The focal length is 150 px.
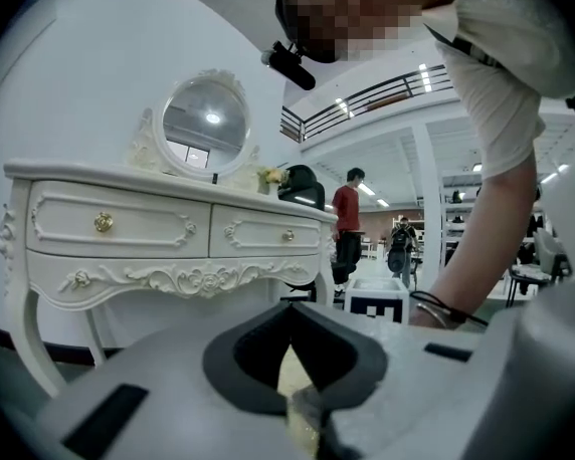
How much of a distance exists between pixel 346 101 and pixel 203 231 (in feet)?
13.008

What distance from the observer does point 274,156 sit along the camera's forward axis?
92.7 centimetres

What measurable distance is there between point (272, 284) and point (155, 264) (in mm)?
719

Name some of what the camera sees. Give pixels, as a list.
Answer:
- oval white-framed mirror (205, 127)

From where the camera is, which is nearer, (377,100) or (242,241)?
(242,241)

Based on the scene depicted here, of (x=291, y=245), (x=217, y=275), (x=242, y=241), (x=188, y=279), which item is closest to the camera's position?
(x=188, y=279)

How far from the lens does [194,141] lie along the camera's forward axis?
647 millimetres

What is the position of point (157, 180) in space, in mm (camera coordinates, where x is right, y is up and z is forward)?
(-238, 90, 221)

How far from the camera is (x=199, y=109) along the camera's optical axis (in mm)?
642

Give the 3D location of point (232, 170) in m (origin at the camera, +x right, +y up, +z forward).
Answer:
(-0.280, 0.304, 0.719)

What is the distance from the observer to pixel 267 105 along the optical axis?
88.5 centimetres

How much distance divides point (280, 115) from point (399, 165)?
143.81 inches

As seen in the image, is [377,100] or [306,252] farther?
[377,100]

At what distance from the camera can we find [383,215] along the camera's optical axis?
16.896 feet

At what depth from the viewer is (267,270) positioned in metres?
0.402

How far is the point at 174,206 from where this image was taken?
25.9 centimetres

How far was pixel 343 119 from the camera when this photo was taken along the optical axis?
2.808 meters

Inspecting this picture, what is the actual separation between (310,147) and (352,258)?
121.45 inches
